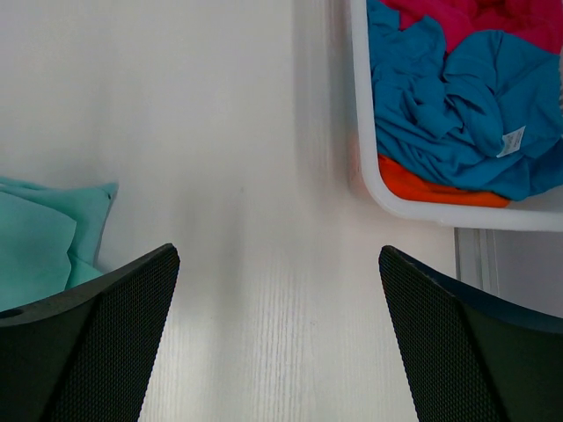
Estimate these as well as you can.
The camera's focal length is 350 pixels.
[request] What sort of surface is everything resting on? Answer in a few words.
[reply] A pale, smooth tabletop
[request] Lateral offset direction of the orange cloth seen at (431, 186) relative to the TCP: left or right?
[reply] right
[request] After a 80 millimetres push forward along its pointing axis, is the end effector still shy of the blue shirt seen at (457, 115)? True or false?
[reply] True
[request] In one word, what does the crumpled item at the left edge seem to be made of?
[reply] Fabric
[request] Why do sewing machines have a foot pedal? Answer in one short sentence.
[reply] It lets the user control the stitching speed while keeping both hands free to guide the material.
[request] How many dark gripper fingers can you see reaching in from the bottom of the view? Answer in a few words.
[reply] Two fingers
